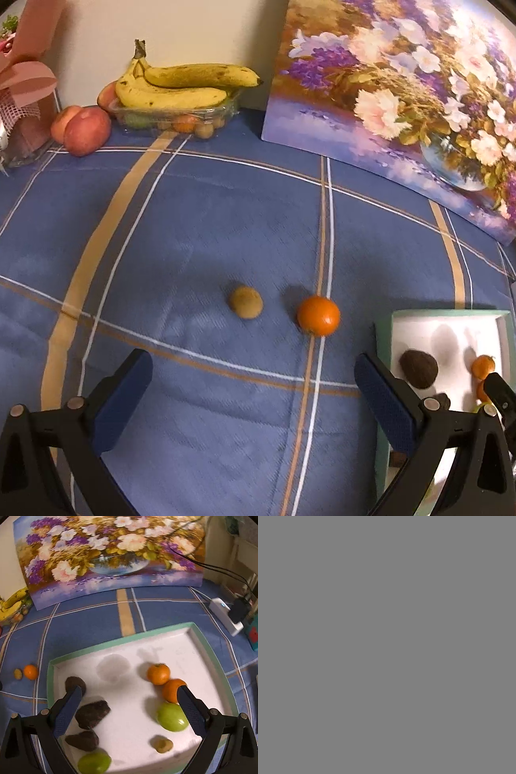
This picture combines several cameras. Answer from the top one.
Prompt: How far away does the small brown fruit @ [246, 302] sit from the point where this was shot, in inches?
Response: 7.4 inches

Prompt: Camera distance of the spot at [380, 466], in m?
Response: 0.131 metres

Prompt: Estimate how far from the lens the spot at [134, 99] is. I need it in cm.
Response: 25.2 centimetres

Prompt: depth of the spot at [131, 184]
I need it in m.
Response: 0.252 metres

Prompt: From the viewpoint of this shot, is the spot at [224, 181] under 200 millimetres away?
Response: Nope

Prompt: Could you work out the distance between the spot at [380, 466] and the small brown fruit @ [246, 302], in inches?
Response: 7.6 inches

